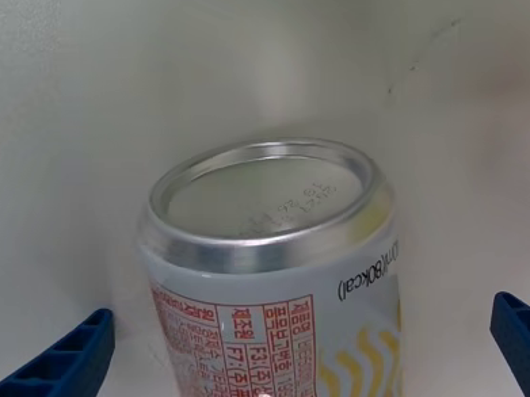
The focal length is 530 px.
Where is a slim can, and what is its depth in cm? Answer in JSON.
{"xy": [282, 362], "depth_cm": 9.3}
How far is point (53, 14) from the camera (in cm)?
11.1
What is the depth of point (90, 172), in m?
0.125
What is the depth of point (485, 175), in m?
0.155
